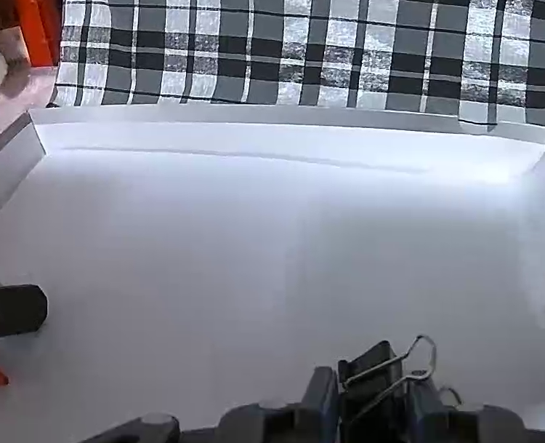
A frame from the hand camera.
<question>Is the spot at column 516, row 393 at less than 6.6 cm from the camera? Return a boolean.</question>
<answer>false</answer>
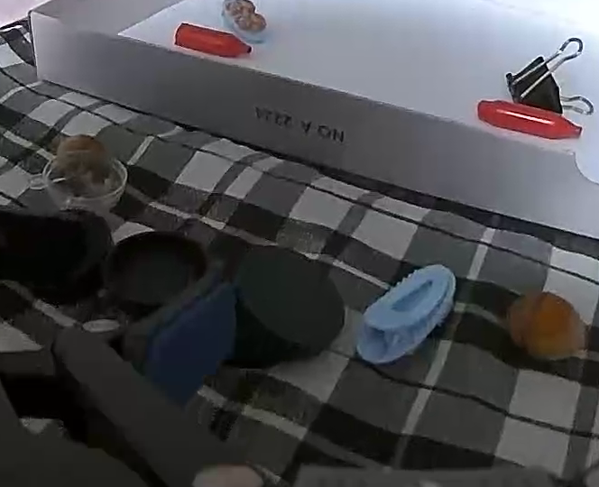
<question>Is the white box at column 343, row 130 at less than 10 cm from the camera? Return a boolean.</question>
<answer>false</answer>
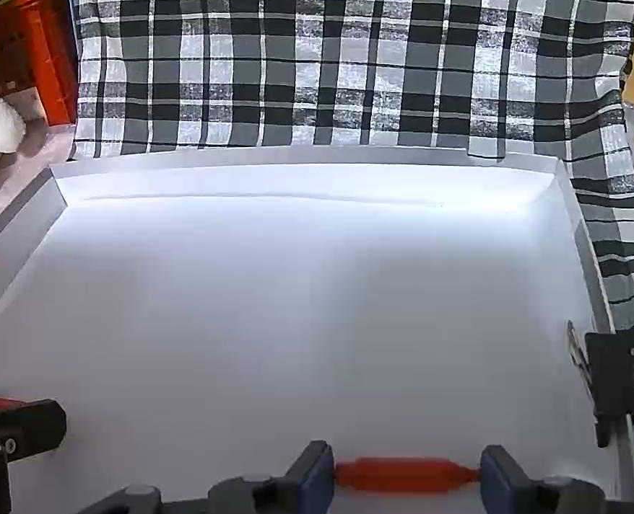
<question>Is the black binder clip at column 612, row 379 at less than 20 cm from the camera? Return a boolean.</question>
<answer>true</answer>
